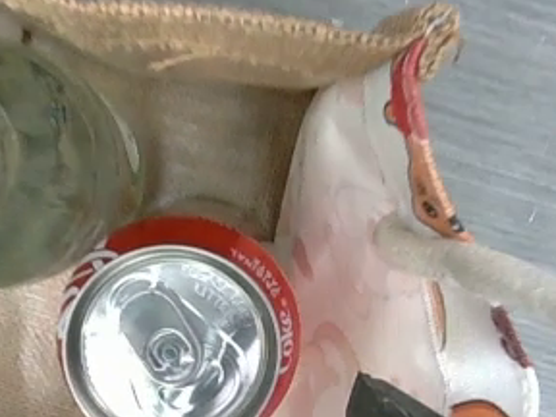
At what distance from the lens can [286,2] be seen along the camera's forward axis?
0.975 ft

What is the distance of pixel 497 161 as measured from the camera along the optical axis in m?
0.304

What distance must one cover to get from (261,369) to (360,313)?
3.9 centimetres

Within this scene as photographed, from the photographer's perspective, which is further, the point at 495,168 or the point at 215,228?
the point at 495,168

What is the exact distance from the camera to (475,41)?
0.992 feet

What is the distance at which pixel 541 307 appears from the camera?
130 mm

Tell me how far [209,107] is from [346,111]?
0.381ft

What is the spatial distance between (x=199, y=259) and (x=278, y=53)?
55 mm

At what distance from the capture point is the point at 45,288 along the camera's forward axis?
0.288 metres

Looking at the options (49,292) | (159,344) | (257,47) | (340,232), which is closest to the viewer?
(257,47)

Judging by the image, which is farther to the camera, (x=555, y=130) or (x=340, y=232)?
(x=555, y=130)

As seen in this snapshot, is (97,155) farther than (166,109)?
No

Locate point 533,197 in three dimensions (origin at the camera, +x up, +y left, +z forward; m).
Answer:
(0.003, -0.096, 0.305)

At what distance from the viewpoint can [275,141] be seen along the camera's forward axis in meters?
0.297

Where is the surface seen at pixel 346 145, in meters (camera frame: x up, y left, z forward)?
(0.015, -0.016, 0.196)

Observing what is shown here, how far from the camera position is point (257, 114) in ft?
0.971

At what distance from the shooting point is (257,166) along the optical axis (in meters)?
0.297

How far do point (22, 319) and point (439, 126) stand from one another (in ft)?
0.581

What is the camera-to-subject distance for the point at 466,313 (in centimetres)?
16.4

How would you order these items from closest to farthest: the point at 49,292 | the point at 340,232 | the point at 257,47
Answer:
1. the point at 257,47
2. the point at 340,232
3. the point at 49,292

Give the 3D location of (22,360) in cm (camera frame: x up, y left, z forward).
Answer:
(-6.0, 10.2, 28.9)

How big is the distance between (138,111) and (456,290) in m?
0.168

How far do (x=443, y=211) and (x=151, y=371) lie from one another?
7.9cm
